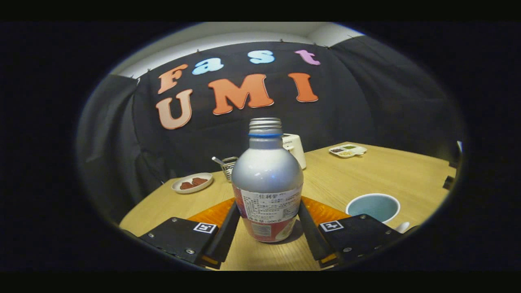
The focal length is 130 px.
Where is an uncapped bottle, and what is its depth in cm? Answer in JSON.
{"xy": [266, 183], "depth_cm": 9.4}
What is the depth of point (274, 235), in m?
0.116
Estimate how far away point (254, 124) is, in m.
0.106
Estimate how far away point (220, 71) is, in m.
0.586
